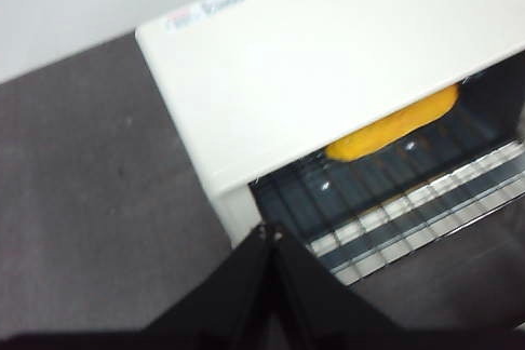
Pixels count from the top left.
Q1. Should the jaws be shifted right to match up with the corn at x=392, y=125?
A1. Yes.

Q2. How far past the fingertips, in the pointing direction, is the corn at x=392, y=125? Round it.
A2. That'd be 0.25 m.

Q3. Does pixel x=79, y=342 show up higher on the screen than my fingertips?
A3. No.

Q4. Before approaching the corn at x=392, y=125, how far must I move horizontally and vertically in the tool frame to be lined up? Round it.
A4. Move 0.09 m to the right and 0.05 m down.

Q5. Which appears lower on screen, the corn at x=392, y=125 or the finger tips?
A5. In the photo, the finger tips appear lower than the corn at x=392, y=125.

